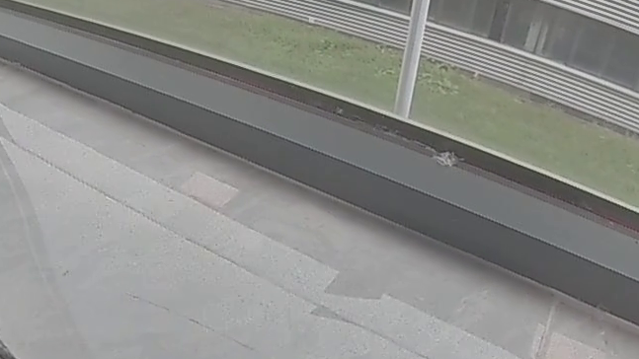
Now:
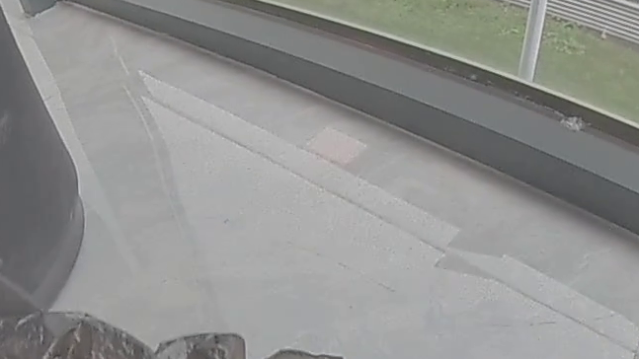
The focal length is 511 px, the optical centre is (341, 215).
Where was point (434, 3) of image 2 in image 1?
[303, 40]
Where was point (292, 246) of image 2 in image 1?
[142, 300]
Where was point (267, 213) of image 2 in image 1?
[115, 264]
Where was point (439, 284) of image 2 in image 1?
[305, 340]
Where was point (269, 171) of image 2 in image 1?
[120, 217]
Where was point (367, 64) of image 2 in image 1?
[232, 104]
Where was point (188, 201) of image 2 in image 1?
[29, 250]
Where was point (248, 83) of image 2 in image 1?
[106, 122]
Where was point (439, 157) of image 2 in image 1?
[307, 202]
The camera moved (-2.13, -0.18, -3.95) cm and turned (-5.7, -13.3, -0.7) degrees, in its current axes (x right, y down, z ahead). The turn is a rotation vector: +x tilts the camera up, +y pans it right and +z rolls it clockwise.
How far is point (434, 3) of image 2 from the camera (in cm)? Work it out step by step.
In image 1: (303, 40)
Lens distortion: too large to triangulate
Depth ≈ 56.2 cm
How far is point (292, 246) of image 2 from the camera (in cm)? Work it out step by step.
In image 1: (142, 300)
Lens distortion: too large to triangulate
Depth ≈ 46.9 cm
